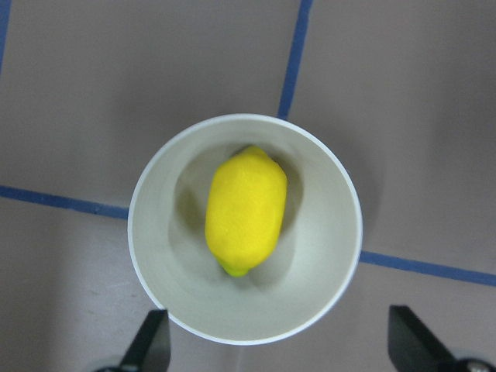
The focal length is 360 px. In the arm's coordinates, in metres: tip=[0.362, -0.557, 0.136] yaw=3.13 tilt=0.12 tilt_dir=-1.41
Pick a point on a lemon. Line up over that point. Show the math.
Lemon: pixel (246, 197)
Spot straight below the gripper: (268, 257)
Offset right in the picture ≈ -0.015 m
Offset up in the picture ≈ 0.051 m
Picture right, in the arm's axes = (cos(yaw), sin(yaw)) = (cos(3.13), sin(3.13)) = (-1.000, 0.012)
Picture up, in the arm's axes = (-sin(yaw), cos(yaw)) = (-0.012, -1.000)
Move = offset right × picture right + offset up × picture up = -0.015 × (-1.000, 0.012) + 0.051 × (-0.012, -1.000) = (0.014, -0.051) m
Target = tip + move = (0.362, -0.557) + (0.014, -0.051) = (0.376, -0.608) m
Distance to move = √(0.014² + (-0.051)²) = 0.053 m
Already lined up (within 0.02 m)? 0.053 ≥ 0.02, so no
